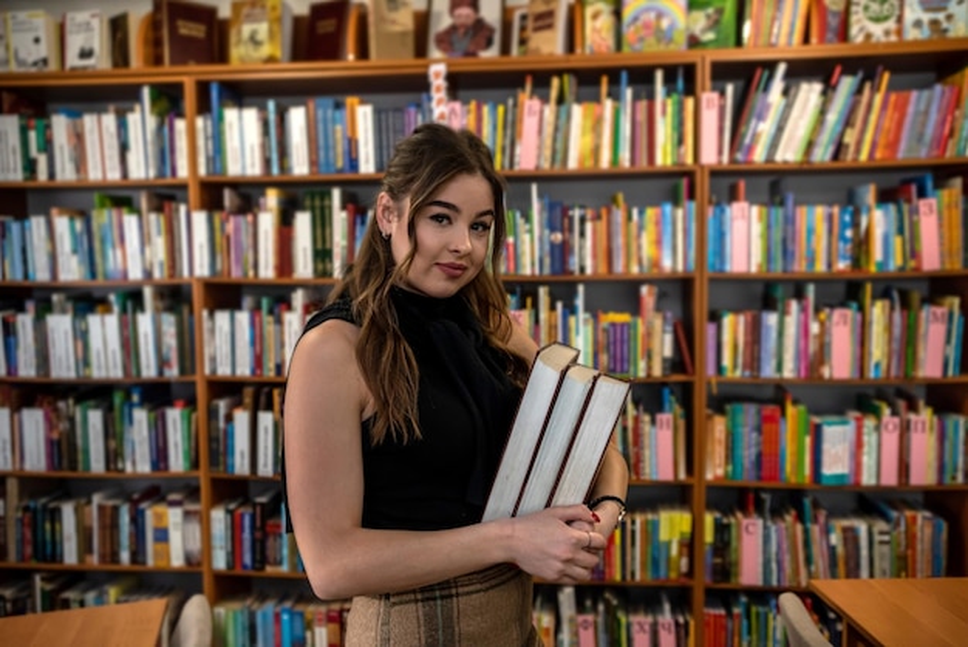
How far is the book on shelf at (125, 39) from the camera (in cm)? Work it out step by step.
Edges: (123, 12), (123, 67)
True span ≈ 21.4 cm
Apparent span = 67 − 12 = 55 px
Focal length ≈ 720 px
Distance = focal length × true span / apparent span = 720 × 21.4 / 55 = 280.1 cm
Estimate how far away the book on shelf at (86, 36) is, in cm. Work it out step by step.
Edges: (87, 10), (87, 69)
True span ≈ 22.6 cm
Apparent span = 69 − 10 = 59 px
Distance = focal length × true span / apparent span = 720 × 22.6 / 59 = 275.8 cm
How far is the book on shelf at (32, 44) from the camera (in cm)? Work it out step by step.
Edges: (32, 9), (32, 71)
True span ≈ 23.5 cm
Apparent span = 71 − 9 = 62 px
Distance = focal length × true span / apparent span = 720 × 23.5 / 62 = 272.9 cm
